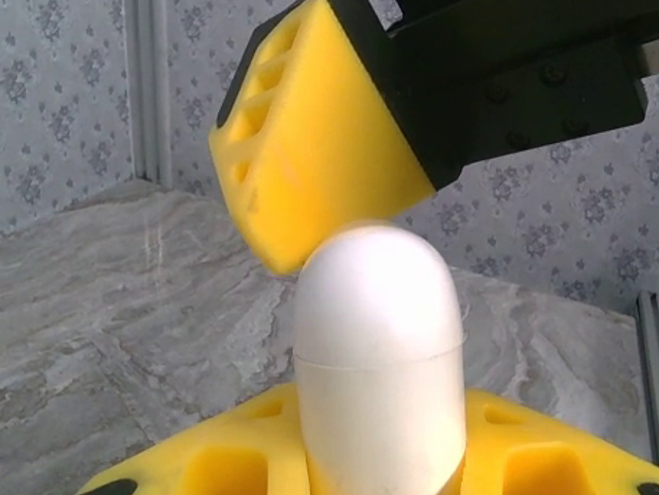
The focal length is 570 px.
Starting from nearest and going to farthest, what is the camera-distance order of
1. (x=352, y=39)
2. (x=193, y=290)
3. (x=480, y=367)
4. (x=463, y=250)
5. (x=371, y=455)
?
(x=371, y=455), (x=352, y=39), (x=480, y=367), (x=193, y=290), (x=463, y=250)

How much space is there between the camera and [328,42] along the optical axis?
125mm

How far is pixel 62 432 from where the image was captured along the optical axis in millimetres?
434

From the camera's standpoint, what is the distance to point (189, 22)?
72.6cm

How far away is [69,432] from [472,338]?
1.203ft

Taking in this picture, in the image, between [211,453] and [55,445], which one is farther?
[55,445]

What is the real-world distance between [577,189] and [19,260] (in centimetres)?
63.3

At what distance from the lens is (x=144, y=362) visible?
50.6 centimetres

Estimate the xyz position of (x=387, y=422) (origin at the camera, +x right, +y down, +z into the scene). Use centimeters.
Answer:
(0.6, 1.9, 6.1)

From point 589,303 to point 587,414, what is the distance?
24.7 centimetres

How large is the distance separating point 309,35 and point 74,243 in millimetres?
616

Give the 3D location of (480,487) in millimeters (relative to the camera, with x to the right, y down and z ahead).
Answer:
(16, 26, 62)

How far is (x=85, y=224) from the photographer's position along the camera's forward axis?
0.71m

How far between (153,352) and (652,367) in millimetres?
478

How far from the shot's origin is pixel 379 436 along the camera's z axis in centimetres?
6.1

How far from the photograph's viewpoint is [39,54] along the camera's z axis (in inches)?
26.53

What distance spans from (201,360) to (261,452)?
0.47m

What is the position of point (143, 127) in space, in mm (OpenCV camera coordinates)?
(-265, -172, 817)

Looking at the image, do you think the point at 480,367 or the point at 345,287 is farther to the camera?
the point at 480,367

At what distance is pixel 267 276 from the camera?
0.64 metres

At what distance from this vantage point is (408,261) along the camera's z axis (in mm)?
65

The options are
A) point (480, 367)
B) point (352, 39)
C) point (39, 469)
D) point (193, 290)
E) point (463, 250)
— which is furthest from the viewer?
point (463, 250)

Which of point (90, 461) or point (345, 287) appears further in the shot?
point (90, 461)
